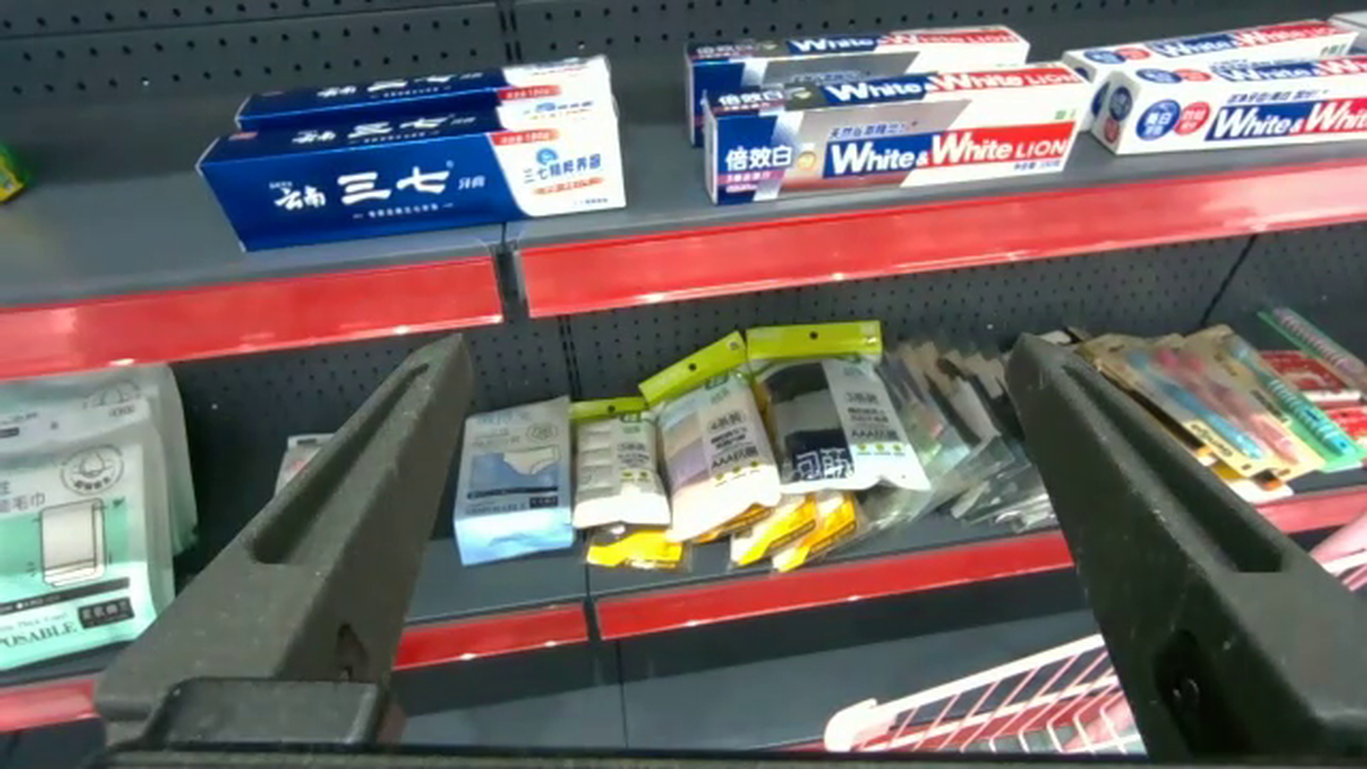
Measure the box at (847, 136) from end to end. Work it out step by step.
Real size: about 22.9 cm
Edge pixels: (705, 151), (1079, 113)
Size in pixels = sqrt((1079 - 705)^2 + (151 - 113)^2) = 376 px
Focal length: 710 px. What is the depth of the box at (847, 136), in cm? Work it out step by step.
Depth = focal length * real size / size in pixels = 710 * 22.9 / 376 = 43.2 cm
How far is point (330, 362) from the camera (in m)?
0.835
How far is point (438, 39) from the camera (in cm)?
60.6
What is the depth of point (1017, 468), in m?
0.789
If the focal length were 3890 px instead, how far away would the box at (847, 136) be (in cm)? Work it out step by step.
Depth = focal length * real size / size in pixels = 3890 * 22.9 / 376 = 236.9 cm
